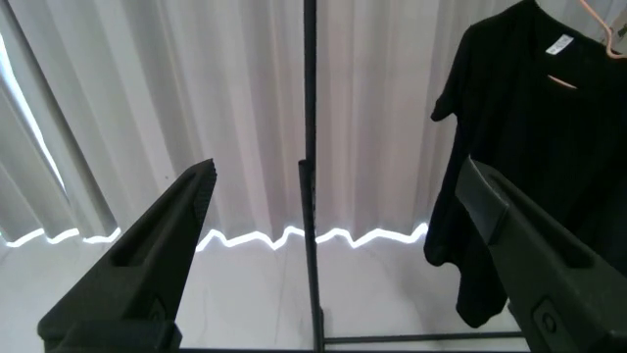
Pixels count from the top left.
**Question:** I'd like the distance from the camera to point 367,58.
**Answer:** 110.8 cm, roughly.

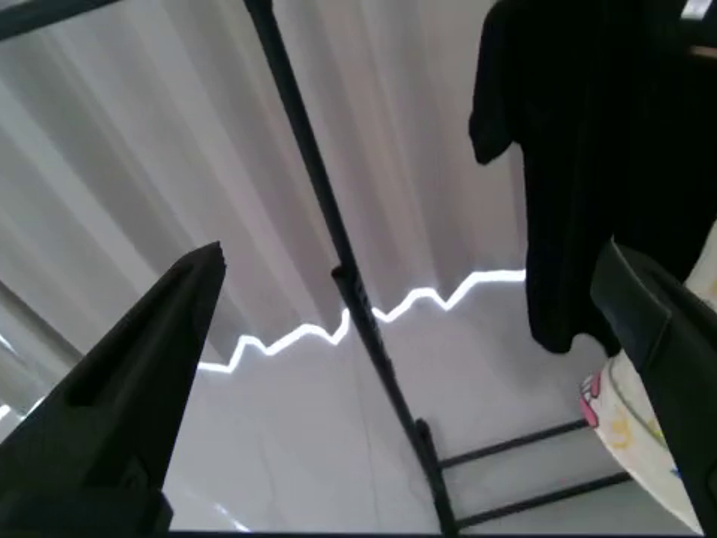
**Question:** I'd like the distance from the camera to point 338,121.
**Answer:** 115.7 cm, roughly.

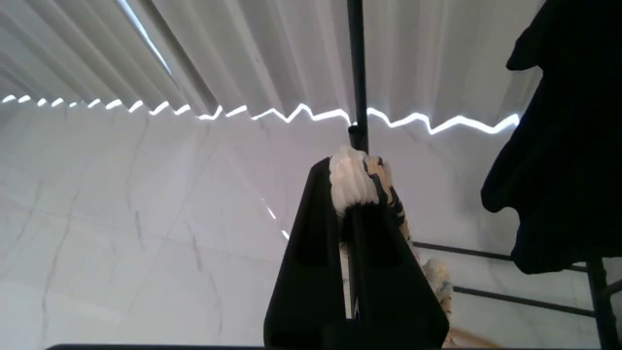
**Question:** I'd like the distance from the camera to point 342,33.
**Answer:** 116.0 cm, roughly.

